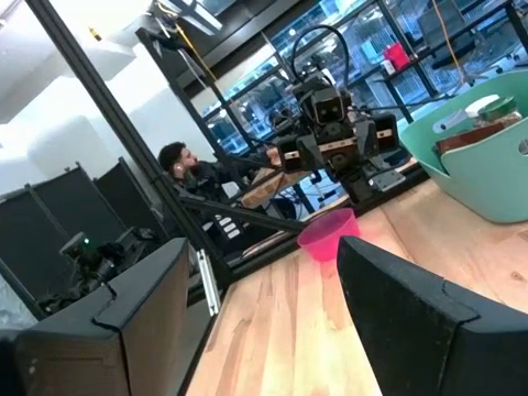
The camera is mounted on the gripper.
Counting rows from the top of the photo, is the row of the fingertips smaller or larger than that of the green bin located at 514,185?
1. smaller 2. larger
2
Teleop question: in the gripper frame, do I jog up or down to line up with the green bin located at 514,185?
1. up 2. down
2
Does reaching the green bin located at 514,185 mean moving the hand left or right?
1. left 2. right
2
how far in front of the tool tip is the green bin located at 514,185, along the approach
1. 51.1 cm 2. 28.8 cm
2
